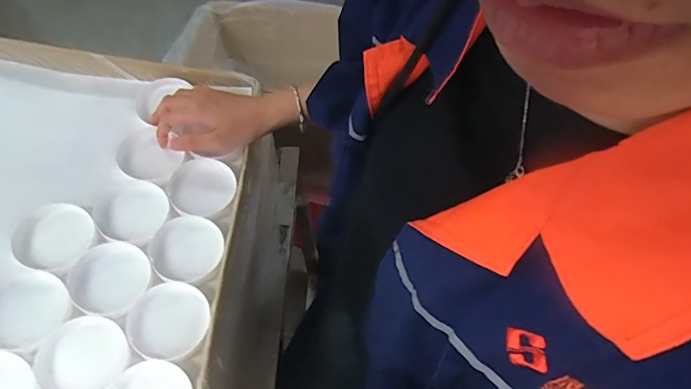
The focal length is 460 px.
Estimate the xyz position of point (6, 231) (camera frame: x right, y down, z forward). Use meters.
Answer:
(-0.429, 0.047, 0.587)

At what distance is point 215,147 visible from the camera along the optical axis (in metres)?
0.545

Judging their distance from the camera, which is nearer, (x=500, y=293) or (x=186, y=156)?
(x=500, y=293)

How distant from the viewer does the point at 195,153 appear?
0.560 meters

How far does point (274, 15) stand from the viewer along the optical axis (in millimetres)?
1134

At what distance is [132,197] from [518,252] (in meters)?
0.454

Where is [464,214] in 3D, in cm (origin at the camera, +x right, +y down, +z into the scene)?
(6.3, 1.1, 24.8)

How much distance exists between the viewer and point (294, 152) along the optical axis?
785mm

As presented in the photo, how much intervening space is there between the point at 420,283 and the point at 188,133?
0.387m

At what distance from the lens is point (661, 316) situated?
16.4 cm

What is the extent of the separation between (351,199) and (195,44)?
33.01 inches

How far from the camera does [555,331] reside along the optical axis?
0.225 metres

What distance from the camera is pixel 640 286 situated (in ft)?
0.552

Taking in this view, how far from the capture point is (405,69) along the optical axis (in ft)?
0.913

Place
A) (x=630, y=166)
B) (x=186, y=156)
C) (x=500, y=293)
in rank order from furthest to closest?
(x=186, y=156)
(x=500, y=293)
(x=630, y=166)

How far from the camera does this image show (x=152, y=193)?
53.4 centimetres

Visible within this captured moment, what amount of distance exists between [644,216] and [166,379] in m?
0.423

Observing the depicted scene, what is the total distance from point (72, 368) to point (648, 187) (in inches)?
18.83

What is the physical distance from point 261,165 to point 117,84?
0.234 m

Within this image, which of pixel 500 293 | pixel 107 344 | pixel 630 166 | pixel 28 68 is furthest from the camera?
pixel 28 68

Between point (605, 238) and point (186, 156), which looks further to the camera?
point (186, 156)

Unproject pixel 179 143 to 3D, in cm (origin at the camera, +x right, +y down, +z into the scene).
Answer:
(-19.4, -5.9, 54.4)

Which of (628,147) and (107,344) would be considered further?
(107,344)
